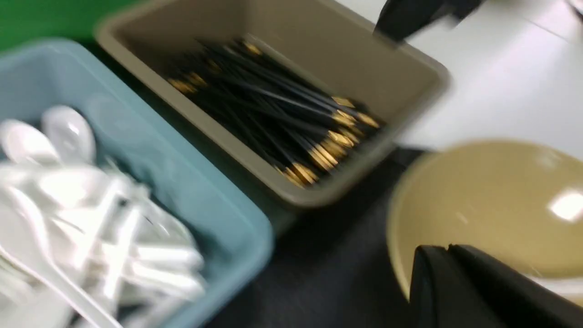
Now determine: the spot at (332,158) or the spot at (256,15), which is farther from the camera?
Answer:
spot at (256,15)
Please verify whether the lens is less than 45 centimetres from the spot at (114,248).
Answer:
Yep.
Which sits closer to the camera, the spot at (217,231) or the spot at (474,71), in this frame?
Answer:
spot at (217,231)
The spot at (256,15) and the spot at (240,291): distance? In cm, please. Just the number.
Answer:
32.9
I'd like the distance from the camera to the spot at (491,169). In cm, please. Just the number.
Answer:
37.6
